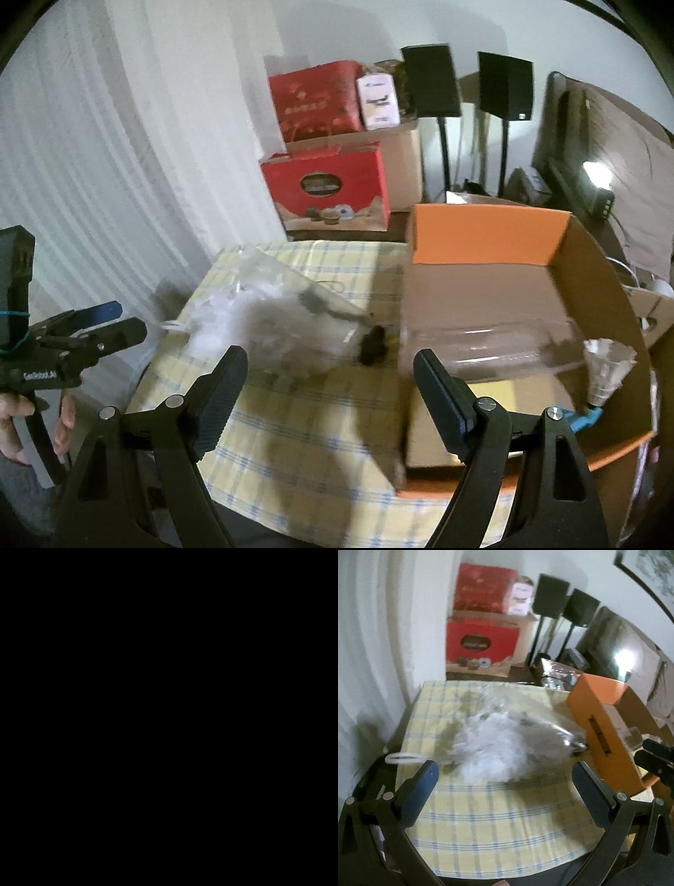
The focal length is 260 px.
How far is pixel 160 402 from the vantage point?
0.899 feet

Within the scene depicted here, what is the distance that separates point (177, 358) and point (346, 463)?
0.914 feet

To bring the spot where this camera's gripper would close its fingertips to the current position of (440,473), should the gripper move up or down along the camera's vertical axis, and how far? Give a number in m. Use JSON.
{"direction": "down", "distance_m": 0.094}

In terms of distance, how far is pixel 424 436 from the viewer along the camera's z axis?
0.136 metres

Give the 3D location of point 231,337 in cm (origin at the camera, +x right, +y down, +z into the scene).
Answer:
(-10.9, 6.4, 26.9)

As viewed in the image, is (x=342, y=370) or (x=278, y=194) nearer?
(x=342, y=370)

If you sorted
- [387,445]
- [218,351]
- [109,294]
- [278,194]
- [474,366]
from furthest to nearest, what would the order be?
[278,194] > [109,294] > [218,351] > [474,366] > [387,445]

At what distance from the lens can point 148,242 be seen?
0.437 m

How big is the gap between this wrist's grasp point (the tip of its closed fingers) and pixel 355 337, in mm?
164

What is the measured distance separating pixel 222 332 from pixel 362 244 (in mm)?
242

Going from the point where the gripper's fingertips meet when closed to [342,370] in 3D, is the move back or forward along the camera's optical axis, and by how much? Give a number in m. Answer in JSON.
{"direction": "forward", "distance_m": 0.135}

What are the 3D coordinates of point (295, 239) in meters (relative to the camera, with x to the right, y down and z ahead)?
(-0.102, -0.121, 0.768)

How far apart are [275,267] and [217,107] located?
38.5 cm

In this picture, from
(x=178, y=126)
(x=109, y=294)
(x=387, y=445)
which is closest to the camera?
(x=387, y=445)

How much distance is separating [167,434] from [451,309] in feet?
0.976

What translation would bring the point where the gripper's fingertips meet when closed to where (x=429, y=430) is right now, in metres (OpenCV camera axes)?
(0.064, 0.061, 0.010)

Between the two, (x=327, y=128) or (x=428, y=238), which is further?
(x=327, y=128)

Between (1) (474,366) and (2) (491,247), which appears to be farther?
(2) (491,247)

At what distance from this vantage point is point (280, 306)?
0.284 m

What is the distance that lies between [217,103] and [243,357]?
0.535m

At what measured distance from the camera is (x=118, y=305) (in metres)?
0.210

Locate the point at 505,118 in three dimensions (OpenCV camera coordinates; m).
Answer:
(0.521, -0.479, 0.522)

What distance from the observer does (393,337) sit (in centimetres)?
27.7

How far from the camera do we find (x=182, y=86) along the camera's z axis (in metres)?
0.314

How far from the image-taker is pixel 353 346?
0.925 feet

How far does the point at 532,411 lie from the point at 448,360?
0.394ft

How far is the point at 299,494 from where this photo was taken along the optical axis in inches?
6.94
